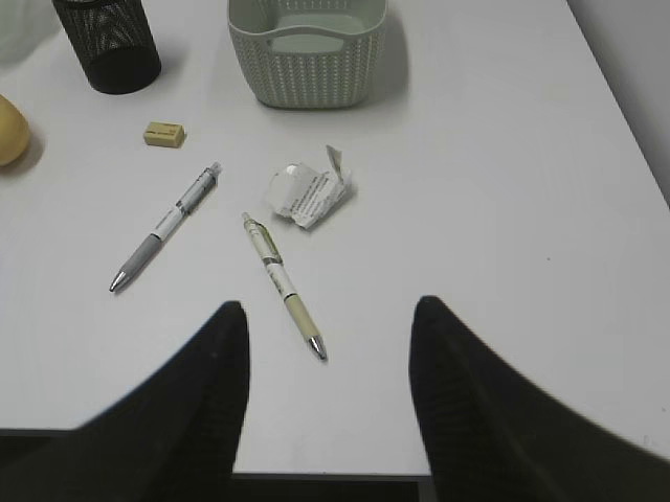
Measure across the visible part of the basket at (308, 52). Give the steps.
True size ≈ 13.3 cm
Edge pixels: (237, 54), (380, 54)
Size in pixels = 380 - 237 = 143 px
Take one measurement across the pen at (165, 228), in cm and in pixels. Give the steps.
True size ≈ 14.4 cm
Edge pixels: (112, 291), (219, 166)
Size in pixels = √((219 - 112)² + (291 - 166)²) = 165 px
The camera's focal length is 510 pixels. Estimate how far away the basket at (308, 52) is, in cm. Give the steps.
Distance from the camera = focal length · true size / size in pixels = 510 · 13.3 / 143 = 47.4 cm
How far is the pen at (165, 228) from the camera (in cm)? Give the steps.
Distance from the camera = focal length · true size / size in pixels = 510 · 14.4 / 165 = 44.5 cm
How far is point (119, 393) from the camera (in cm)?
34.6
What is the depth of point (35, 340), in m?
0.371
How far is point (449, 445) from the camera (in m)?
0.093
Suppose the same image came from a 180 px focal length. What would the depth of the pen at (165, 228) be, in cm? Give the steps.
Distance from the camera = focal length · true size / size in pixels = 180 · 14.4 / 165 = 15.7 cm
